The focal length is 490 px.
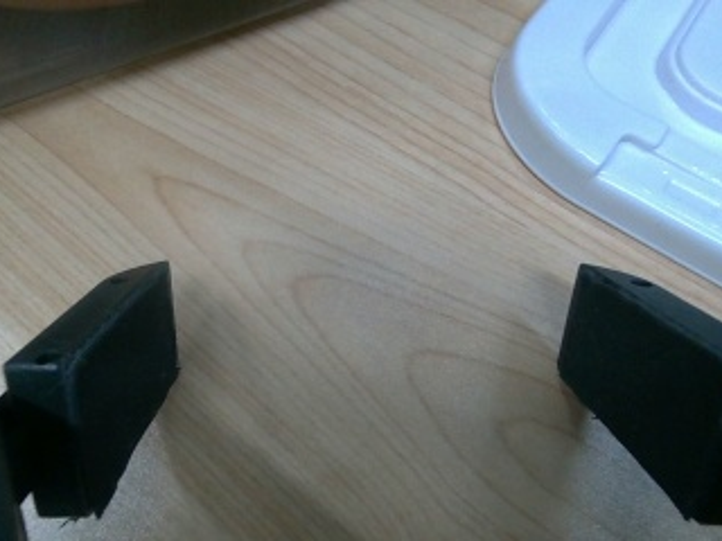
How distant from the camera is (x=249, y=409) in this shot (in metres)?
0.10

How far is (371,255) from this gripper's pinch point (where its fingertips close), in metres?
0.01

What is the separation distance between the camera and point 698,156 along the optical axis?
0.12 m

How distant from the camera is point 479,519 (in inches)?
3.54

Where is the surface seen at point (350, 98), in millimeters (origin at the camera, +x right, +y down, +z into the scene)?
(-3, -48, 137)

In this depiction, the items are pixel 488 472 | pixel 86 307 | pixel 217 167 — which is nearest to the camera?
pixel 86 307

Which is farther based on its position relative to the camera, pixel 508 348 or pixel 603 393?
pixel 508 348

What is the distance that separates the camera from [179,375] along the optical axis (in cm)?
9.7

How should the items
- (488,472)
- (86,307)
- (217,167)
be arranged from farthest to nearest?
(217,167), (488,472), (86,307)

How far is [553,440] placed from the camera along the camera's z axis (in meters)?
0.10

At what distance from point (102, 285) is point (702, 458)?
88mm

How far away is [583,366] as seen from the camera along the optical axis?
8.6cm

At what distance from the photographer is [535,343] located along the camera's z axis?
4.20 inches

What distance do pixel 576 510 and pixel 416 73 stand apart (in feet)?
0.38

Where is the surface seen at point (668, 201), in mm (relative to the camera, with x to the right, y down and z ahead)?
(69, -15, 115)

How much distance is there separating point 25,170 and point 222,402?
82 millimetres

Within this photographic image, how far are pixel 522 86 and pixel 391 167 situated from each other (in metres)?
0.04

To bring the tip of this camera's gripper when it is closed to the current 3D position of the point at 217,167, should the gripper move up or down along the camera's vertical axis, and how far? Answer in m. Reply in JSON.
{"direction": "up", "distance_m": 0.033}

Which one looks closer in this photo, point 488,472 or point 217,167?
point 488,472

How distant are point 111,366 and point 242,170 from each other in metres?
0.07

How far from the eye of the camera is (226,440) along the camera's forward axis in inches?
3.65

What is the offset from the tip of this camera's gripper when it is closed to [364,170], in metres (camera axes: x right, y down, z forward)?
(0.001, -0.032, 0.013)

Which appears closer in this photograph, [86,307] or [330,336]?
[86,307]

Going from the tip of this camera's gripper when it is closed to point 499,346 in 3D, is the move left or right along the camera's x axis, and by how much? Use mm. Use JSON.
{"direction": "right", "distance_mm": 30}

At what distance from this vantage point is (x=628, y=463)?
0.10 metres

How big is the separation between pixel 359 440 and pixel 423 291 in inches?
1.38

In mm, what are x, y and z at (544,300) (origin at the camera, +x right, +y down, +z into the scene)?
(40, 7, 111)
